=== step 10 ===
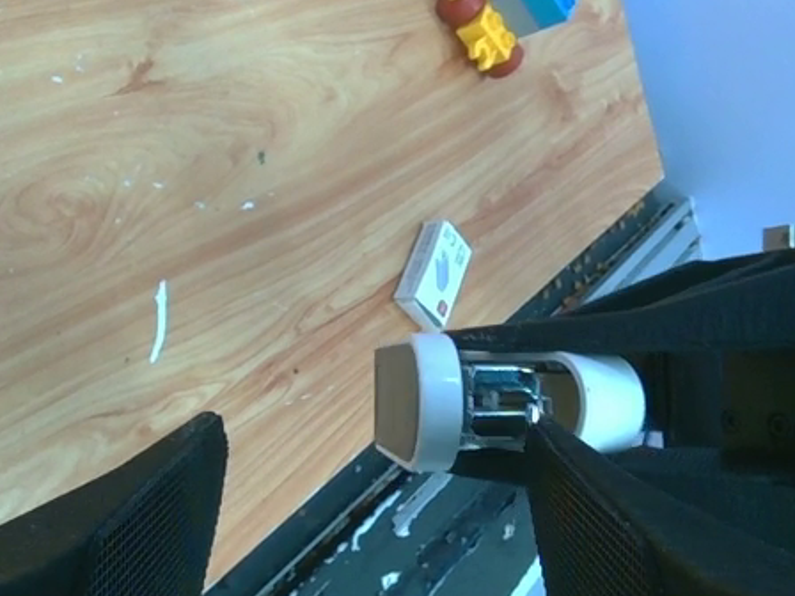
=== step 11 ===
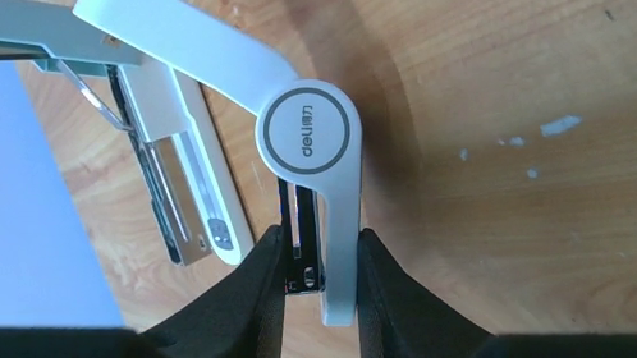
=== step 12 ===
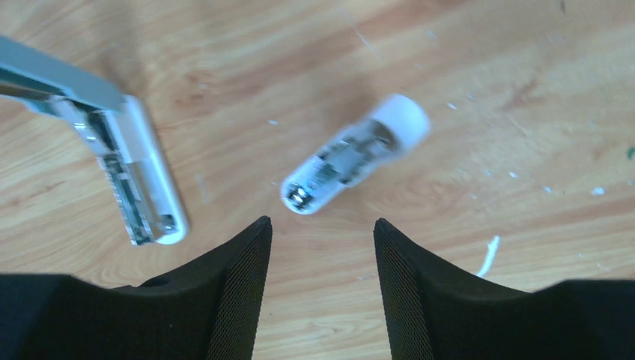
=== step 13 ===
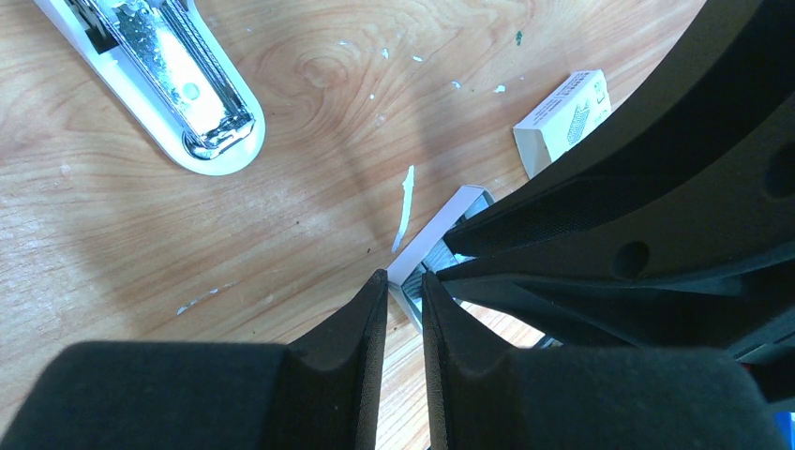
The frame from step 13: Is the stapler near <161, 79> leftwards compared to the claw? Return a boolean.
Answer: true
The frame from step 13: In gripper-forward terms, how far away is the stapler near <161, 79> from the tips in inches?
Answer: roughly 0.2 inches
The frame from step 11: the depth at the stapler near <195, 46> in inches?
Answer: roughly 5.4 inches
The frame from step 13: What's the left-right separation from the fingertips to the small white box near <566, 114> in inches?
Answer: right 2.8 inches
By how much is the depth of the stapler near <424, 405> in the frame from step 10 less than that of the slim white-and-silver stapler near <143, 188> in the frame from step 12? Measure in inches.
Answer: 2.6 inches
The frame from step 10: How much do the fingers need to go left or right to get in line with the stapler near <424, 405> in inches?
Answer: right 0.4 inches
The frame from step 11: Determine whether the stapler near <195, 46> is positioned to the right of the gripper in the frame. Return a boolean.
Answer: false
